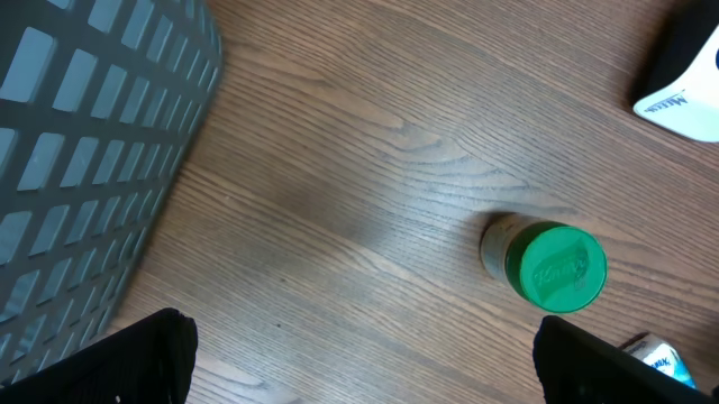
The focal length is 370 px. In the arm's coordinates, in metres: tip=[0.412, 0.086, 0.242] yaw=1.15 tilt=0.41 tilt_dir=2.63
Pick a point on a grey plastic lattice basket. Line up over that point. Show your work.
Grey plastic lattice basket: pixel (110, 62)
Spot straight below the gripper: (350, 225)
Error right in the image ≈ -0.112 m
Error up in the image ≈ 0.093 m
Image right, in the arm's axes = (cos(yaw), sin(yaw)) = (cos(1.15), sin(1.15)) = (0.408, 0.913)
Image up, in the arm's axes = (-sin(yaw), cos(yaw)) = (-0.913, 0.408)
Move = error right * image right + error up * image up = -0.112 * (0.408, 0.913) + 0.093 * (-0.913, 0.408) = (-0.131, -0.064) m
Target = tip + move = (0.412, 0.086) + (-0.131, -0.064) = (0.281, 0.022) m
Length of the move = sqrt((-0.131)^2 + (-0.064)^2) = 0.146 m
Lined up before the move (within 0.02 m)? 0.146 >= 0.02, so no
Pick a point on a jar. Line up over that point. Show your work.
Jar: pixel (543, 256)
Spot straight below the gripper: (350, 225)
Error right in the image ≈ 0.139 m
Error up in the image ≈ -0.012 m
Image right, in the arm's axes = (cos(yaw), sin(yaw)) = (cos(1.15), sin(1.15)) = (0.408, 0.913)
Image up, in the arm's axes = (-sin(yaw), cos(yaw)) = (-0.913, 0.408)
Move = error right * image right + error up * image up = 0.139 * (0.408, 0.913) + (-0.012) * (-0.913, 0.408) = (0.068, 0.122) m
Target = tip + move = (0.412, 0.086) + (0.068, 0.122) = (0.480, 0.208) m
Length of the move = sqrt(0.068^2 + 0.122^2) = 0.140 m
Lined up before the move (within 0.02 m)? 0.140 >= 0.02, so no
